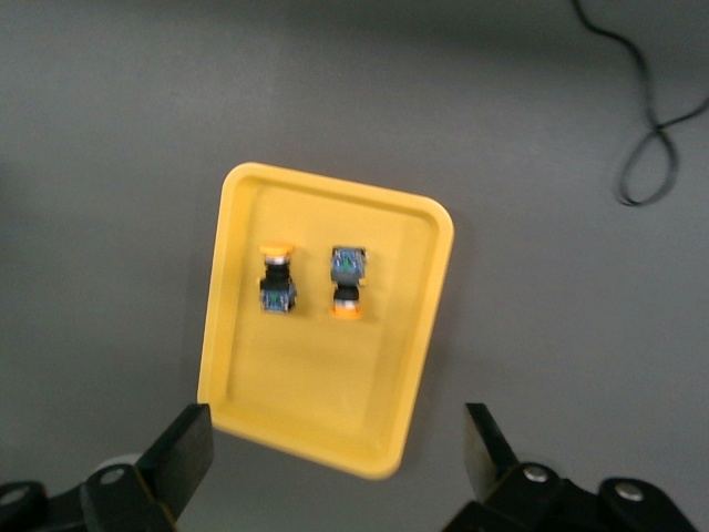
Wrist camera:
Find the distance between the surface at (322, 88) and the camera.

0.480 meters

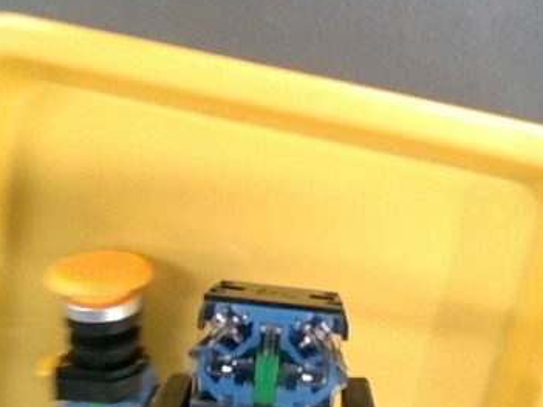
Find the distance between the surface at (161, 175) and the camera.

0.249 meters

